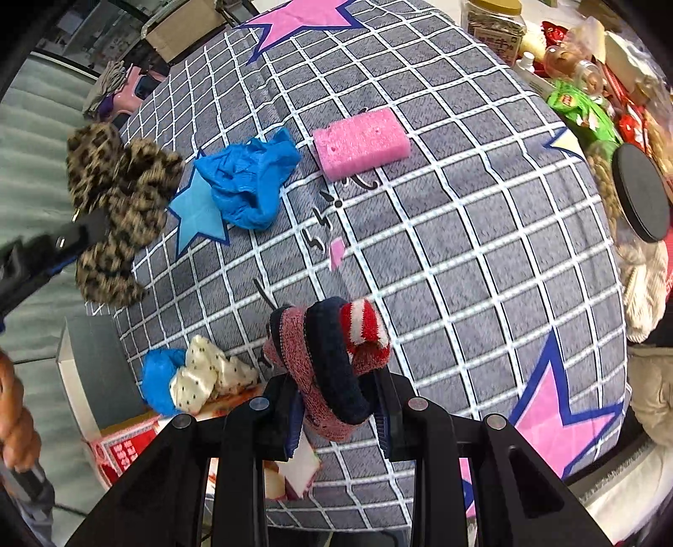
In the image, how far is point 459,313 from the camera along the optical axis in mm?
178

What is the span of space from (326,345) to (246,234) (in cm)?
17.8

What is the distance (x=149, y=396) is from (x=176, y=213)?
208 mm

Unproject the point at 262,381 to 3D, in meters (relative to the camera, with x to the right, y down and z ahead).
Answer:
(-0.071, 0.087, 0.222)

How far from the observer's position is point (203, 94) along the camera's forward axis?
255mm

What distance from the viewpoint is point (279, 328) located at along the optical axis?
94mm

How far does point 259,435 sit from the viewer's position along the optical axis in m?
0.067

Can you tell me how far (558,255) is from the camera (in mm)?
151

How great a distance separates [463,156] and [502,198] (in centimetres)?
4.5

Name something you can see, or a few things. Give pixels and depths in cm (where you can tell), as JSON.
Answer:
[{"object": "crumpled bright-blue plastic bag", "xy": [247, 185], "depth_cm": 18.2}, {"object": "red-and-white printed box", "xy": [121, 450]}, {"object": "cream dotted satin bow", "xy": [201, 375], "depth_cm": 17.9}, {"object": "pink rectangular foam sponge", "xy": [362, 143], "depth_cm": 17.5}]

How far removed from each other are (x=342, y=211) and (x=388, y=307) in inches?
3.30

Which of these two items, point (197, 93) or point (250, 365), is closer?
point (250, 365)

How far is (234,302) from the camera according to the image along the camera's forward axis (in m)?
0.230

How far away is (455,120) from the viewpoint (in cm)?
17.2

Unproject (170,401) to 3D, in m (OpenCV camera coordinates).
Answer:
(-0.166, 0.112, 0.198)

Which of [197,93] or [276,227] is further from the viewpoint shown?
[197,93]

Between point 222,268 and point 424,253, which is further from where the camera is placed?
point 222,268

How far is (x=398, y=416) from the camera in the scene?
0.073 m
